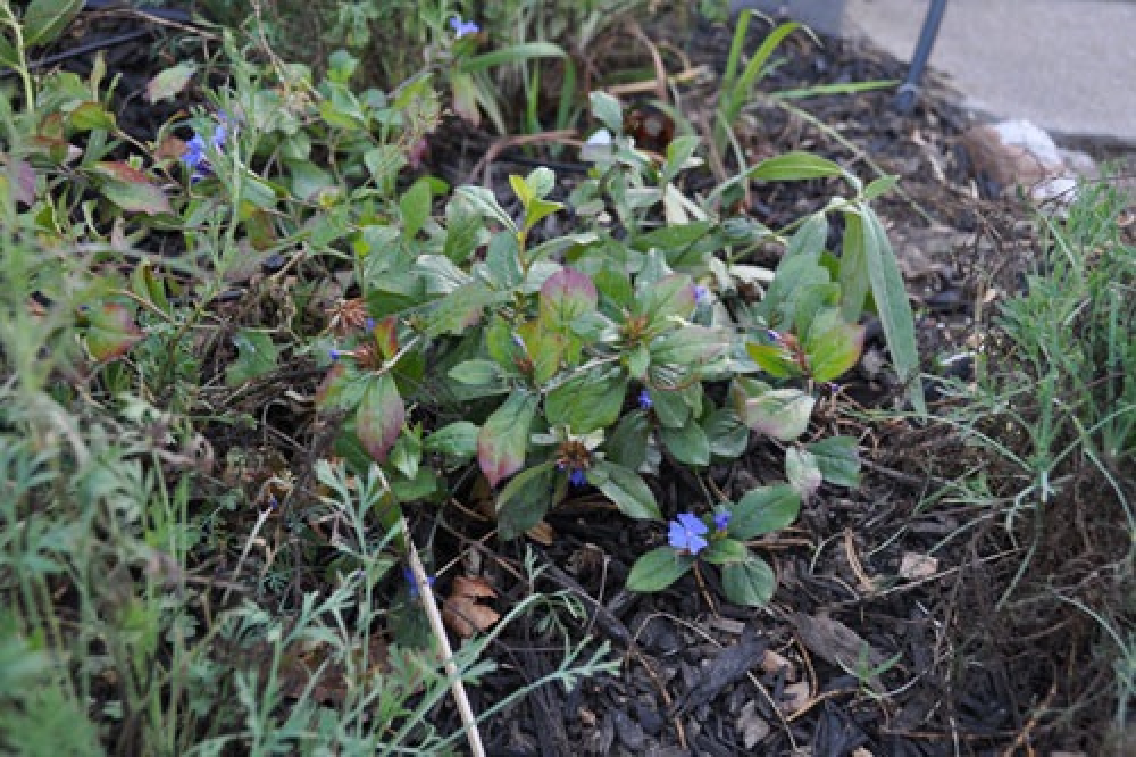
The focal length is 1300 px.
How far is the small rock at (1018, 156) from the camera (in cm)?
94.5
